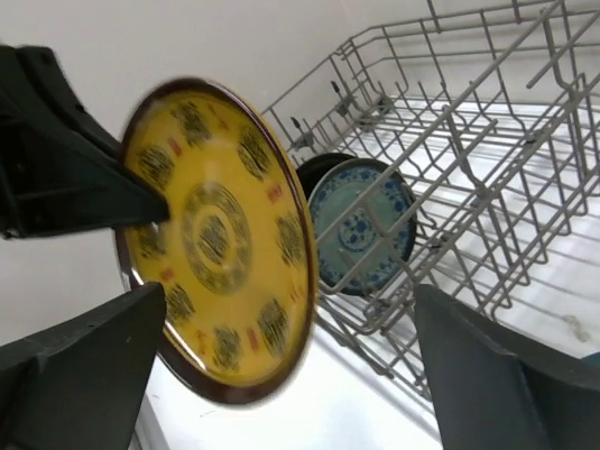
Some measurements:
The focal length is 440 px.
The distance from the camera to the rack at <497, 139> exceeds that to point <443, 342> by 49 cm.
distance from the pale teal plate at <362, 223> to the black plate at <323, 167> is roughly 8 cm
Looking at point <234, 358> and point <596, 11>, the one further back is point <596, 11>.
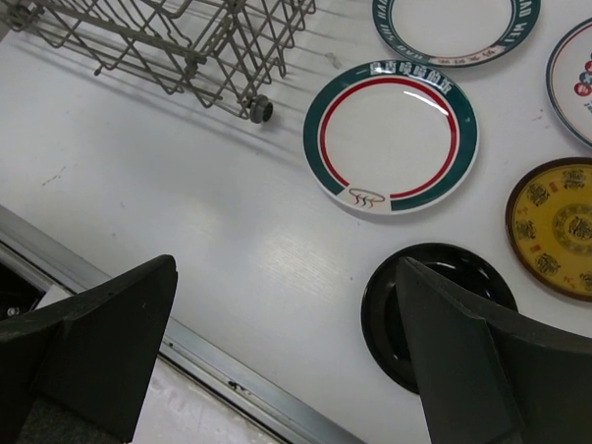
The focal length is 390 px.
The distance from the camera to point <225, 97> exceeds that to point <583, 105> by 9 cm.
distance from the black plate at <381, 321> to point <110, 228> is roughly 36 cm
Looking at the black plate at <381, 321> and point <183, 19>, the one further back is point <183, 19>.
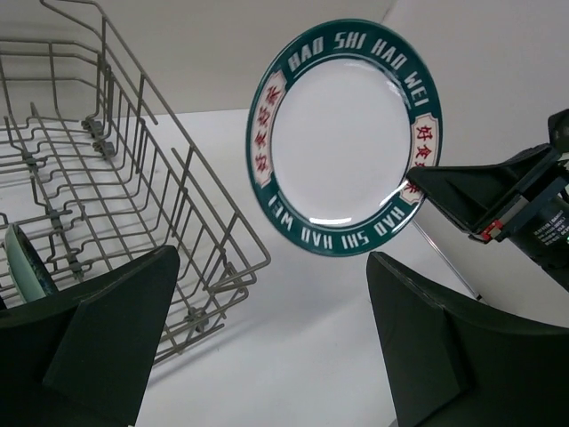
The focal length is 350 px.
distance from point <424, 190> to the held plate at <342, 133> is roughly 10 cm
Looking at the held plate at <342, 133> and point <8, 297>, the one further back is point <8, 297>.
